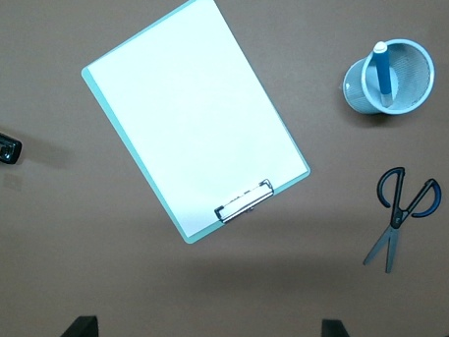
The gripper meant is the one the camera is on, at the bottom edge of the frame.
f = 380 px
With 8 in more along my pointing direction, would I still be short of the blue marker seen at (379, 69)? True or false?

True.

sideways + vertical offset from gripper axis to the blue marker seen at (379, 69)
I need it in inches. Count left and down as positive.

-7.5, -6.9

